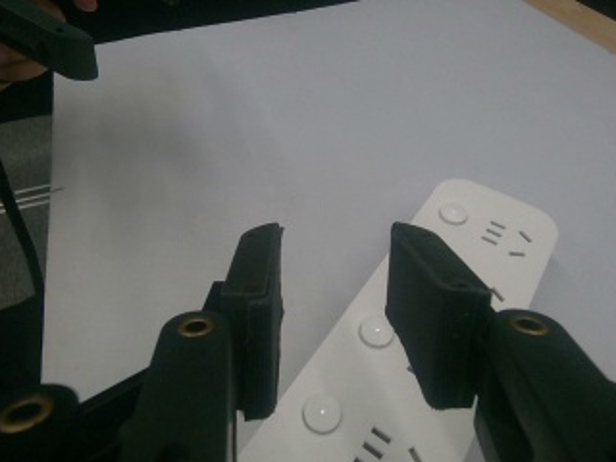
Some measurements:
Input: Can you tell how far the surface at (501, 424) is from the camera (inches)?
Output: About 3 inches.
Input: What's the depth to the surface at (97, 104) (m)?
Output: About 0.35 metres.
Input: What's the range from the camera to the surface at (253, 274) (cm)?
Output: About 8 centimetres.
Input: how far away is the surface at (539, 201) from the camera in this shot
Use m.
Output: About 0.29 metres.
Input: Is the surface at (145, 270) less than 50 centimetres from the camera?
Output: Yes.
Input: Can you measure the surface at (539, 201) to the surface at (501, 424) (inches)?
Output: About 10 inches.
